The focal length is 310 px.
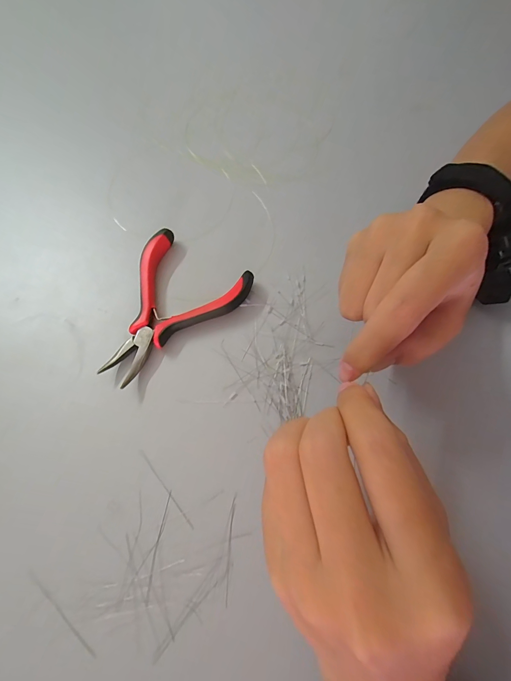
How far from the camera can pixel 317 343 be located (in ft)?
0.733

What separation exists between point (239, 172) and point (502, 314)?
252 millimetres

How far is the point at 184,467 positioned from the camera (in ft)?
0.630

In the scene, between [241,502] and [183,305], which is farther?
[183,305]

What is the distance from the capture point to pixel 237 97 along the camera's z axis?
0.311 m

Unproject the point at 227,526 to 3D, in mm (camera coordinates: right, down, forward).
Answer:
(-16, 110, 180)

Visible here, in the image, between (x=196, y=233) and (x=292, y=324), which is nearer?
(x=292, y=324)

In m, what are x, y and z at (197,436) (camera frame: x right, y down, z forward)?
(-0.037, 0.062, 0.198)

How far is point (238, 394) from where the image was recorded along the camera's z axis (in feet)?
0.681

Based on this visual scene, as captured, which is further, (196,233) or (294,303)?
(196,233)

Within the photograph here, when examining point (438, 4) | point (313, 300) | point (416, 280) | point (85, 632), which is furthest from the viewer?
point (438, 4)

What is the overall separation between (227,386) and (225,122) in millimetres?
260

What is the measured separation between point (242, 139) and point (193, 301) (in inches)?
7.04

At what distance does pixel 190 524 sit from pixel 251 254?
0.197 meters

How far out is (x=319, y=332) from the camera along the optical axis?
22.7 cm

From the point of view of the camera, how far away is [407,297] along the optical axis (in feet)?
0.395

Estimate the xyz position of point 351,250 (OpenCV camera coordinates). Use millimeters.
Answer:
(51, -48, 163)

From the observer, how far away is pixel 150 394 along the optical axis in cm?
20.5

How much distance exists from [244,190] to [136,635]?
315 millimetres

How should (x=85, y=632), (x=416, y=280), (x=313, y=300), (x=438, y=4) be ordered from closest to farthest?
(x=416, y=280), (x=85, y=632), (x=313, y=300), (x=438, y=4)

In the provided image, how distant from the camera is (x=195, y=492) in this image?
0.614 ft

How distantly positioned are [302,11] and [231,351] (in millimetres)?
983

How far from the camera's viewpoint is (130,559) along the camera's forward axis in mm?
172
